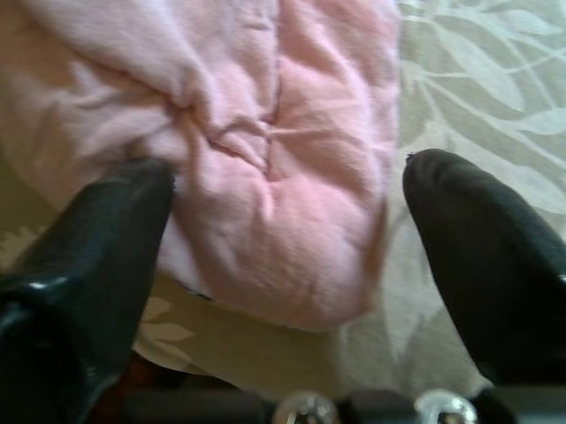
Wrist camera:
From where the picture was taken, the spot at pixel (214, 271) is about 0.101 meters away.
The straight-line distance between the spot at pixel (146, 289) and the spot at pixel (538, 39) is 0.177 meters.
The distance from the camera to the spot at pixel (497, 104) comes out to 0.140 meters.
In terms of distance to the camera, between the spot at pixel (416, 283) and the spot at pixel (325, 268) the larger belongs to the spot at pixel (416, 283).
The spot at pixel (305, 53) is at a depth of 0.114 meters.
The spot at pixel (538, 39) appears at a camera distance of 0.146 meters.
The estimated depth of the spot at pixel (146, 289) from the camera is 0.079 meters.
